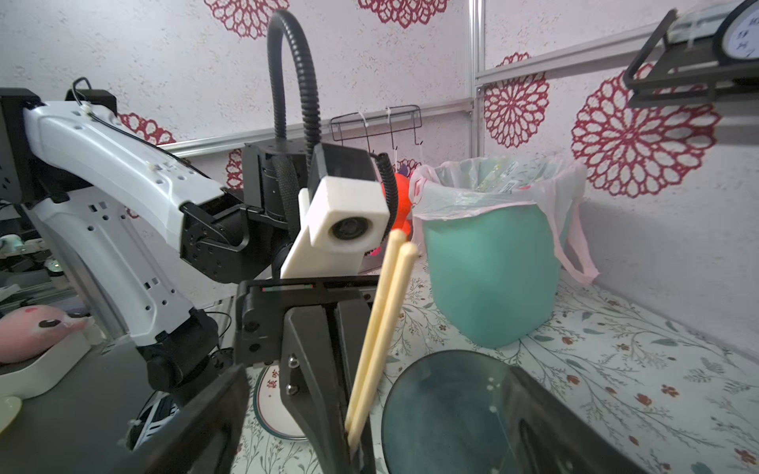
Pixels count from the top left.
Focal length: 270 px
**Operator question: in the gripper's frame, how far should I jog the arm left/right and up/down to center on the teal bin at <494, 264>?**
right by 16.6 centimetres; down by 11.9 centimetres

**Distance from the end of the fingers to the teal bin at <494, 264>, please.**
roughly 33.0 centimetres

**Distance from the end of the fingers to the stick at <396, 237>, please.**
roughly 5.5 centimetres

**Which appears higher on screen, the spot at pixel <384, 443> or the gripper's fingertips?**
the gripper's fingertips

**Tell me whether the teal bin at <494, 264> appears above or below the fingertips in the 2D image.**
above

